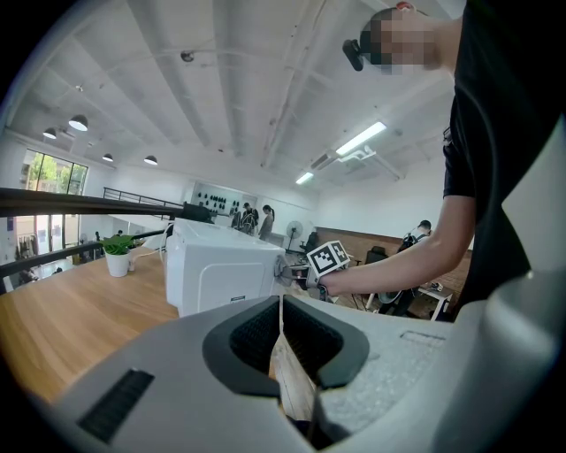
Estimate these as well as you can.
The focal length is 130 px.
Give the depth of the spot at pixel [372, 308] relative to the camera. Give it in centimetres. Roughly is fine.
199

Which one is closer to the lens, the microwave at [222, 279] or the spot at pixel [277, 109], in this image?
microwave at [222, 279]

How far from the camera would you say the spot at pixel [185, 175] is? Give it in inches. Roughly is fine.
174

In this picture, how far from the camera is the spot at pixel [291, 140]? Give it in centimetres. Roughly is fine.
332

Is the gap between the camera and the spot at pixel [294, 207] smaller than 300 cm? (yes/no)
No

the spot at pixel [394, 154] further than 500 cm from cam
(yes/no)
No

